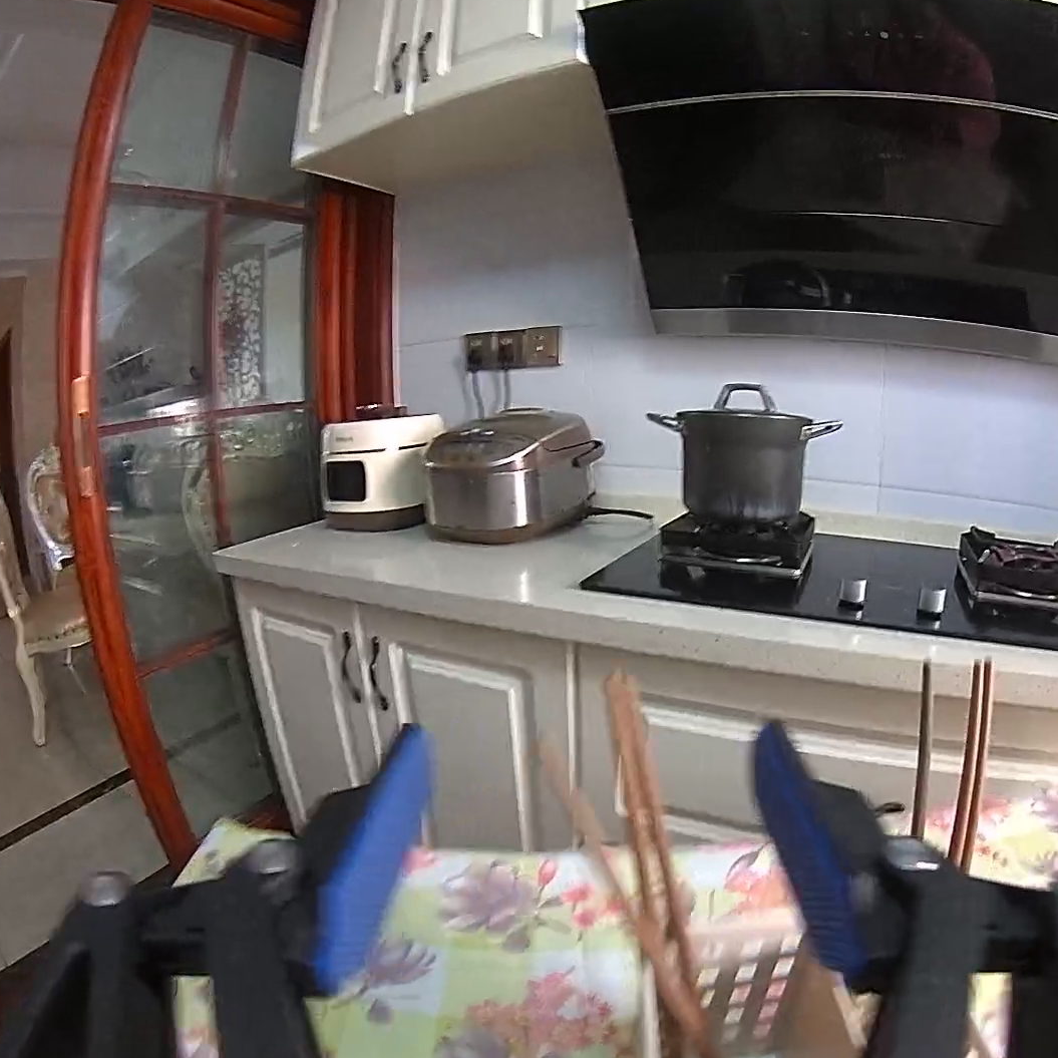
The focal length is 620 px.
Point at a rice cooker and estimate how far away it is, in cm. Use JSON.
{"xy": [511, 477], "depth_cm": 101.4}
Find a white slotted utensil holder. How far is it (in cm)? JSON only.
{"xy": [745, 1004], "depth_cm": 22.4}
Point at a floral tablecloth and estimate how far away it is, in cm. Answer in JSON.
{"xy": [483, 1004], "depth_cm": 31.3}
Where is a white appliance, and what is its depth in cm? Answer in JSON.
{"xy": [372, 473], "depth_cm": 112.6}
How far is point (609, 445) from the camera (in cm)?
129.7
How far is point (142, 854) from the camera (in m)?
1.262
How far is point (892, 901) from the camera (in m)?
0.068
